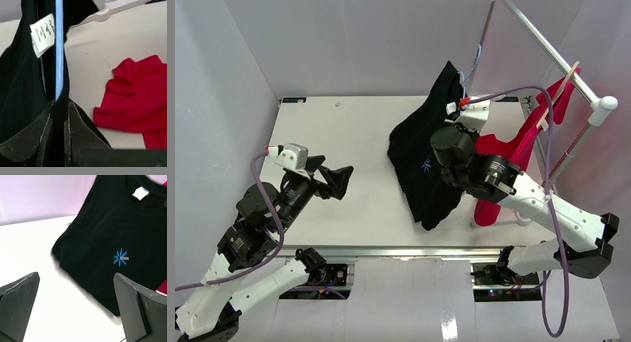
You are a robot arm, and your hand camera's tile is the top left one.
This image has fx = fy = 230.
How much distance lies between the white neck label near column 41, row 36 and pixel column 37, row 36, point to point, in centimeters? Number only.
0.5
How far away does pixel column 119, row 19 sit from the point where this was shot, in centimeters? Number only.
68.9
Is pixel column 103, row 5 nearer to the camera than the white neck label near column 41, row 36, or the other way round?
white neck label near column 41, row 36
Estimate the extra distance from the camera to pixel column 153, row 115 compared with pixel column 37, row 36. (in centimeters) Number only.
32.1
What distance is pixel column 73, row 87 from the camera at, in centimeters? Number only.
58.1
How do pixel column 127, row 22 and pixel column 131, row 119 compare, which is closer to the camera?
pixel column 131, row 119
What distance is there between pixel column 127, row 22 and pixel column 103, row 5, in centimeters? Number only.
8.5
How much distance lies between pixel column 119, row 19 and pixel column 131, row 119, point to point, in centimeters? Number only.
31.9
